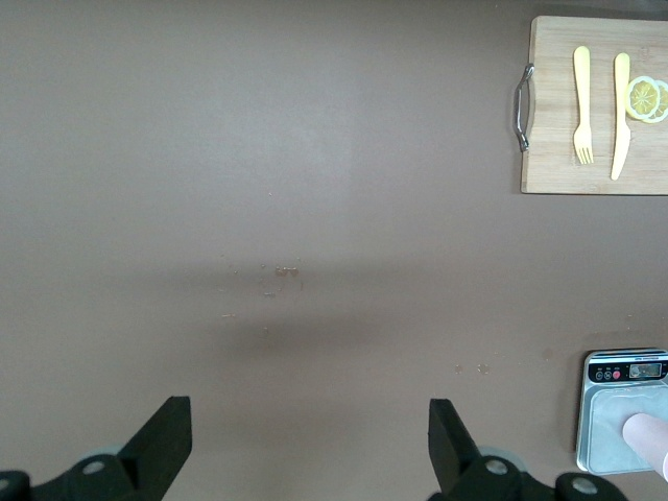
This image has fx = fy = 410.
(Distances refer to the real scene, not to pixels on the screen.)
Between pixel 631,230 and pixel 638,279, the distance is 81 mm.
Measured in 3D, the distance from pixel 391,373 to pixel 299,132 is 376 mm.
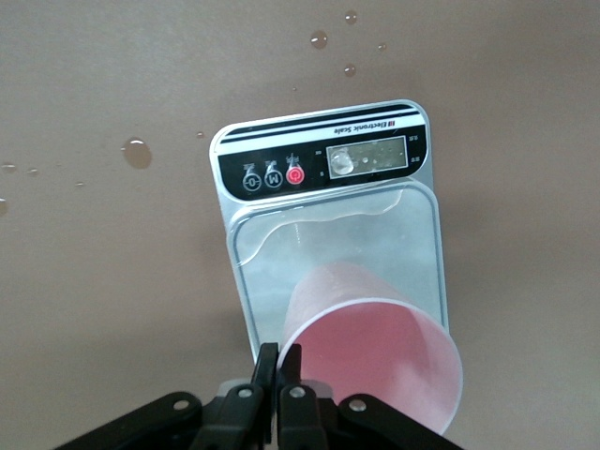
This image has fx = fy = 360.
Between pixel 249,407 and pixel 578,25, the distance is 327 mm.
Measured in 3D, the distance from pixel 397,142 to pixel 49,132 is 236 mm.
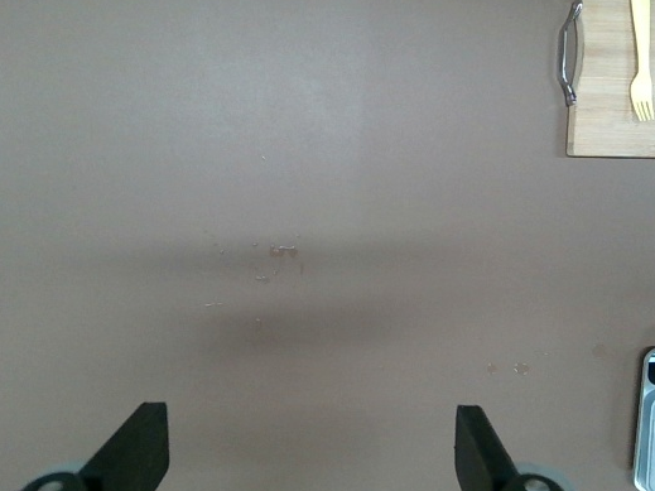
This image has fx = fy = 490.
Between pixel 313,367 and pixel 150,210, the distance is 266 mm.
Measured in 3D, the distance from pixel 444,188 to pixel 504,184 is 74 mm.
